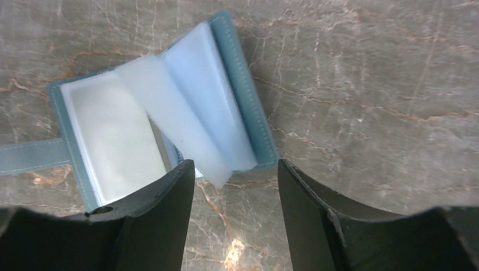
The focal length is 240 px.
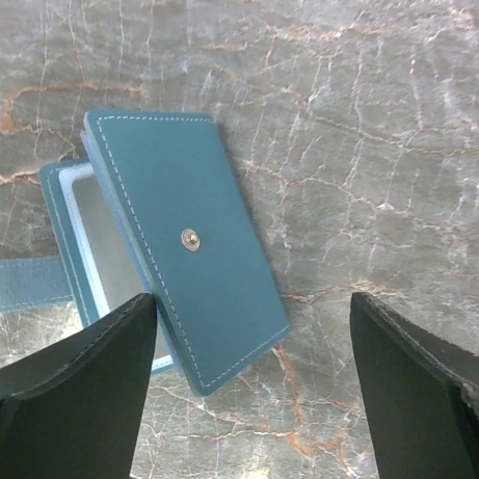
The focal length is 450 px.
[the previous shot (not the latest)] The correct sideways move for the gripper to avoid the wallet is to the right.
